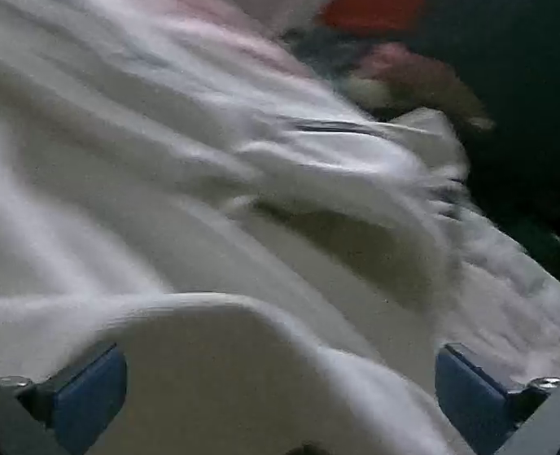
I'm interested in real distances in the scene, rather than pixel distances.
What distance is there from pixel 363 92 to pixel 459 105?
0.26 m

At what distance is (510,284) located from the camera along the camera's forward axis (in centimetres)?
72.1

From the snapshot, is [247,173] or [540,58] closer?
[247,173]

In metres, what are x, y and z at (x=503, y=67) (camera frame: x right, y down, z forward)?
(0.630, -0.448, 1.594)

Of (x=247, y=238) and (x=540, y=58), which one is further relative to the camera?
(x=540, y=58)

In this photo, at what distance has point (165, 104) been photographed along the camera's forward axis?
0.35m

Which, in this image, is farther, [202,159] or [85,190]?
[202,159]

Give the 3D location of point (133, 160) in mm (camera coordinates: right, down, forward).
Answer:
(-76, -34, 309)

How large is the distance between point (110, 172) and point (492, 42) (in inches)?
59.83

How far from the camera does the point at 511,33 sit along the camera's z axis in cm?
155.4

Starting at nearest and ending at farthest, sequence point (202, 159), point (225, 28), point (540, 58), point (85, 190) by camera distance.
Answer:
point (85, 190) → point (202, 159) → point (225, 28) → point (540, 58)

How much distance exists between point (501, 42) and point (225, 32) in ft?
4.00

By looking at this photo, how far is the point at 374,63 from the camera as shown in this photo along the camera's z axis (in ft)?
4.87

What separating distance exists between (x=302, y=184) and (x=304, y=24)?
1.11 m

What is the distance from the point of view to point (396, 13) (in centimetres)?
137.4

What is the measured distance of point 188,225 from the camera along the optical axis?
0.30 m

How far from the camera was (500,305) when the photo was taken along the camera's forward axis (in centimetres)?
65.5

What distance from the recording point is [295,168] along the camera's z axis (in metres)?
0.36

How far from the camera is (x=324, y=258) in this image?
354 mm

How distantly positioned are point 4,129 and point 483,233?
646 mm

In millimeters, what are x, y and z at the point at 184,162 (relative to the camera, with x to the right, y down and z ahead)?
(-51, -35, 321)

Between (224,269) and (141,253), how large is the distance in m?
0.04

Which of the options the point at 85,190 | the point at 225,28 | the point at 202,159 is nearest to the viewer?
the point at 85,190
